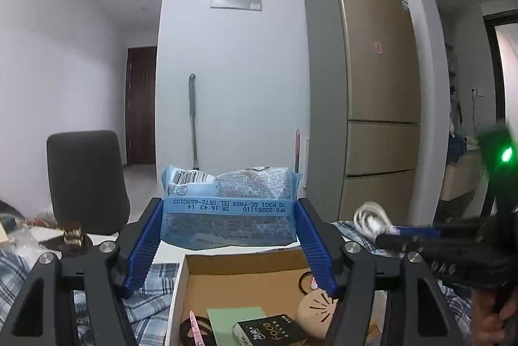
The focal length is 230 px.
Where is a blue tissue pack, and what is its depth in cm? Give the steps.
Pixel: (245, 207)
Edge pixels: (229, 245), (230, 172)
Apparent span = √((230 - 229)² + (245 - 172)²) = 73 px
Real span ≈ 3.7 cm
Depth = focal length · real span / apparent span = 230 · 3.7 / 73 = 11.7 cm
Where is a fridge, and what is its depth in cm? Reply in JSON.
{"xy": [362, 55], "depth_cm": 85.5}
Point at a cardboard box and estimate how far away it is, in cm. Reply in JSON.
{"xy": [263, 279], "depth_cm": 28.5}
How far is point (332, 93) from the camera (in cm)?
105.0
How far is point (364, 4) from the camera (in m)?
0.820
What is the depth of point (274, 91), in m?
1.351
